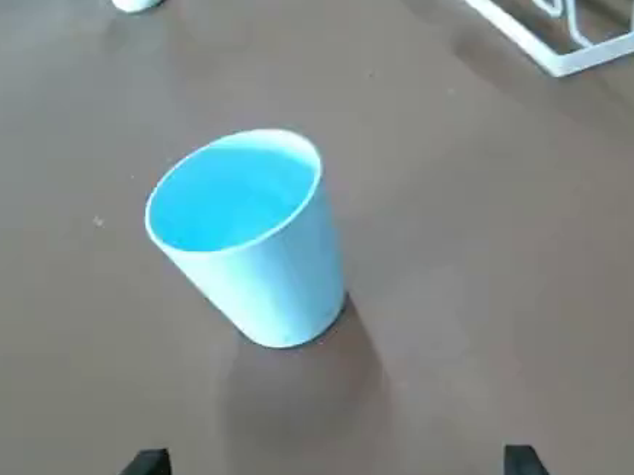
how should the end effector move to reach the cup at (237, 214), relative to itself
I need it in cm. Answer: Estimate: 5.8 centimeters to the left, 6.0 centimeters up and 12.7 centimeters forward.
